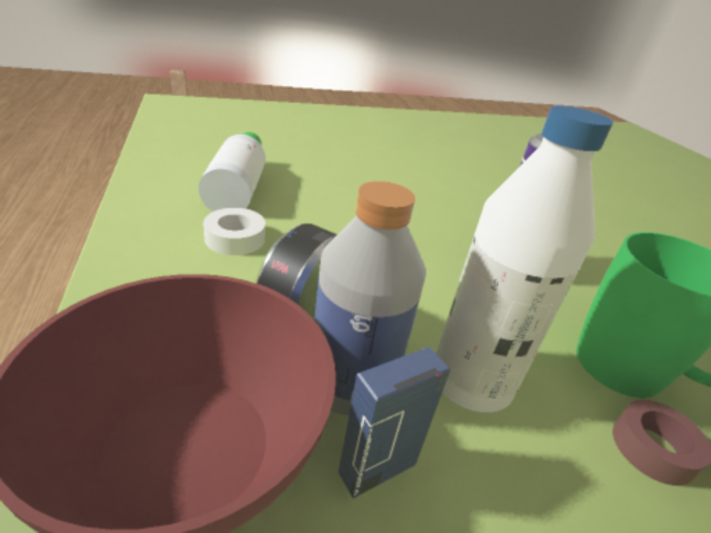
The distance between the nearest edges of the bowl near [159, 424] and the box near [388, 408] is 0.9 cm.
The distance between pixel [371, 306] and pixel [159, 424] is 14.3 cm.
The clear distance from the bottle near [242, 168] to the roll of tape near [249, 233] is 1.5 cm.
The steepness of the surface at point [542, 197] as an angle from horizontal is 65°.
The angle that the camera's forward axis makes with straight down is 55°.
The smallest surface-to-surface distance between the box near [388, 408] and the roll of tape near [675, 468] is 14.1 cm.
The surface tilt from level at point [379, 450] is 90°.
